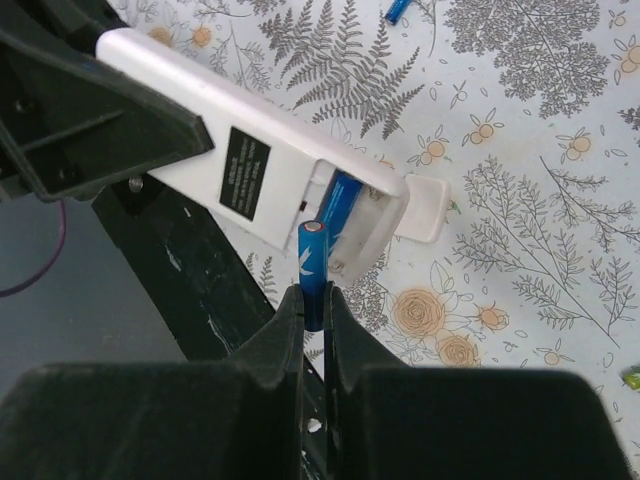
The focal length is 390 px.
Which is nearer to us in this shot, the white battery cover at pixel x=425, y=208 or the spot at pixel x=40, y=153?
the spot at pixel x=40, y=153
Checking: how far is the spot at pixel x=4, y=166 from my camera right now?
roughly 16.3 cm
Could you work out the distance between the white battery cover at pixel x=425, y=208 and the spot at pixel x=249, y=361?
roughly 24.4 cm
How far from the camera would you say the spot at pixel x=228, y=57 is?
roughly 36.0 cm
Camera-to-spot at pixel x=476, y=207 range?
roughly 28.8 cm
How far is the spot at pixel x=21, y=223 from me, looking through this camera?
roughly 50.5 cm
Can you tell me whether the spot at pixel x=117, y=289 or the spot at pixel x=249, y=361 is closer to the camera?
the spot at pixel x=249, y=361
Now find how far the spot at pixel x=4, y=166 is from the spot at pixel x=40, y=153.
roughly 1.7 cm
